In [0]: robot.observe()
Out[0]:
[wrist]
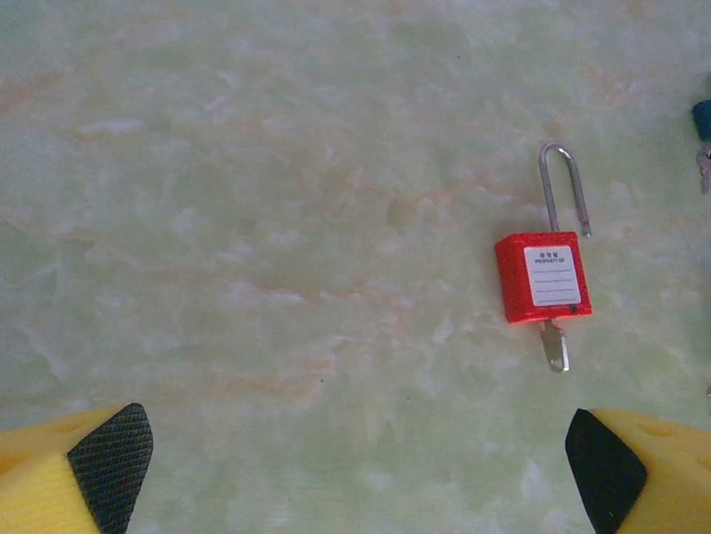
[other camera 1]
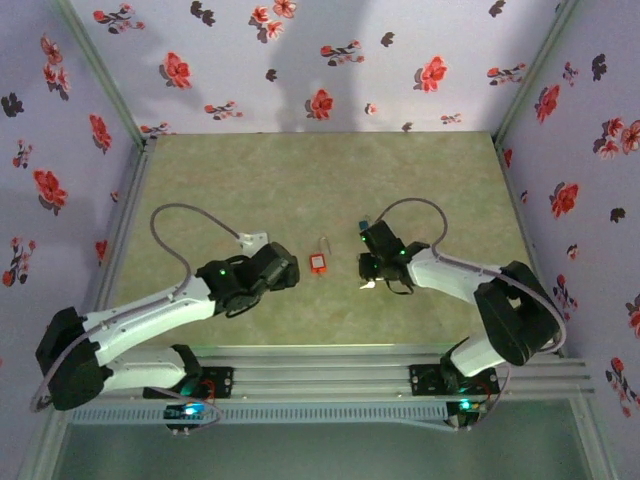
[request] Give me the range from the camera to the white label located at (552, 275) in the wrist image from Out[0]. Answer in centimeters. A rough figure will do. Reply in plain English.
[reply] The camera is separated from the white label located at (552, 275) in the wrist image from Out[0] by 22 cm.
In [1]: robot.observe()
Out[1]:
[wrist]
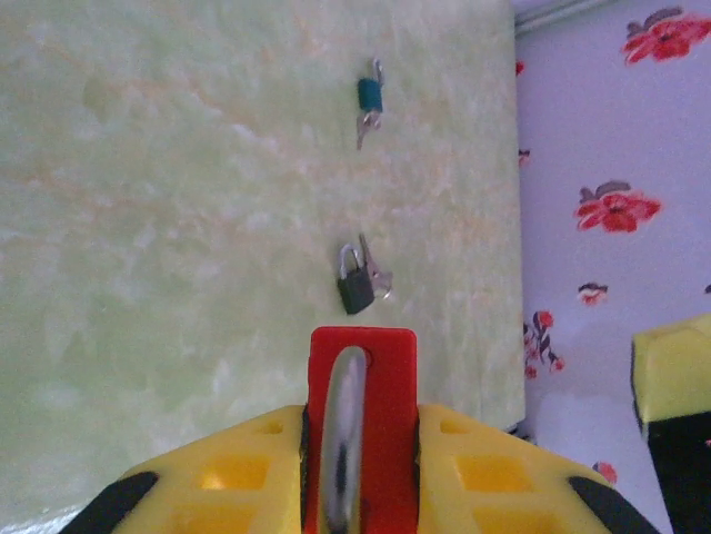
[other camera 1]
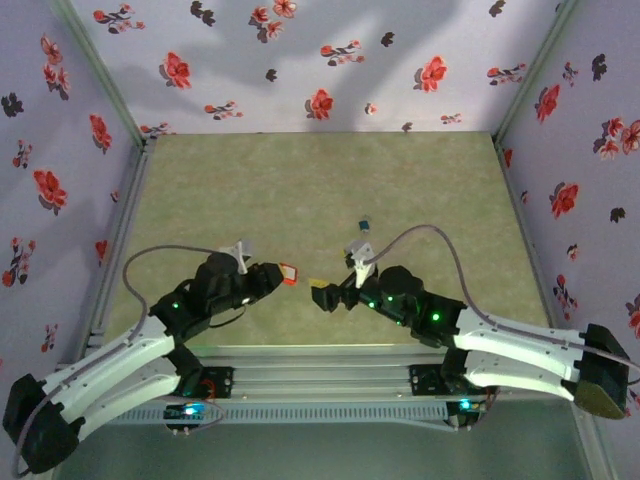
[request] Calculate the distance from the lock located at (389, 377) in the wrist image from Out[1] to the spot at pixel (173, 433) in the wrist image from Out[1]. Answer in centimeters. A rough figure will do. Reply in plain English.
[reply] A straight line from the lock located at (389, 377) in the wrist image from Out[1] to the spot at pixel (173, 433) in the wrist image from Out[1] would be 18 cm long.
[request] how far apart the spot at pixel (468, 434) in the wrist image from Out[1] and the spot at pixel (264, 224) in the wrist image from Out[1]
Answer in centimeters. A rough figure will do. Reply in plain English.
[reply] distance from the spot at pixel (468, 434) in the wrist image from Out[1] to the spot at pixel (264, 224) in the wrist image from Out[1] is roughly 22 cm
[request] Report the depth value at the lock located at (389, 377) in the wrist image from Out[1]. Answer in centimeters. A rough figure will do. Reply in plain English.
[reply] The camera sees the lock located at (389, 377) in the wrist image from Out[1] at a depth of 8 cm.
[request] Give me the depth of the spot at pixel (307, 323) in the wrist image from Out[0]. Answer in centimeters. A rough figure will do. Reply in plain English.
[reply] From where the picture was taken, the spot at pixel (307, 323) in the wrist image from Out[0] is about 22 cm away.
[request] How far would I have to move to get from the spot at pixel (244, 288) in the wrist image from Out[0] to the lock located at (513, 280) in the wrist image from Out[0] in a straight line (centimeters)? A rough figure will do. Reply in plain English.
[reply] Straight-line distance, the spot at pixel (244, 288) in the wrist image from Out[0] to the lock located at (513, 280) in the wrist image from Out[0]: 14 cm.
